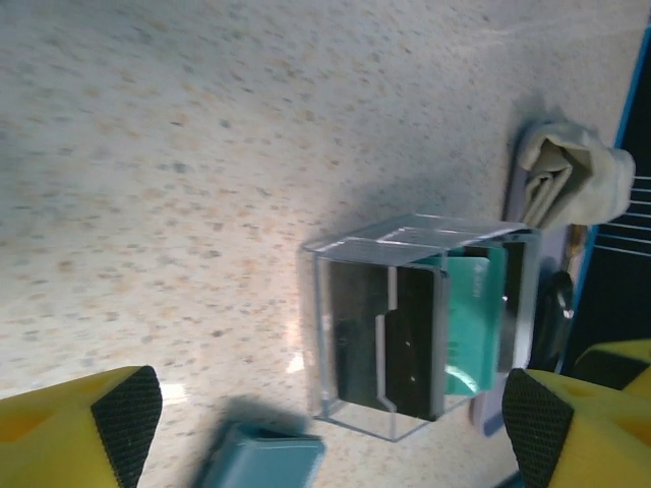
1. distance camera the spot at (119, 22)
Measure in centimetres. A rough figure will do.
13 centimetres
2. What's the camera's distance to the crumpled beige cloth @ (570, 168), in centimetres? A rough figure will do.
31 centimetres
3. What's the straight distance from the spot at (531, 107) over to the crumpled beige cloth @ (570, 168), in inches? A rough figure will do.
3 inches
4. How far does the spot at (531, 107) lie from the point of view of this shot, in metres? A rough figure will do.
0.35 metres
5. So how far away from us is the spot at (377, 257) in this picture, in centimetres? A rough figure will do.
19 centimetres
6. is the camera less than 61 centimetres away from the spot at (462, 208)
Yep
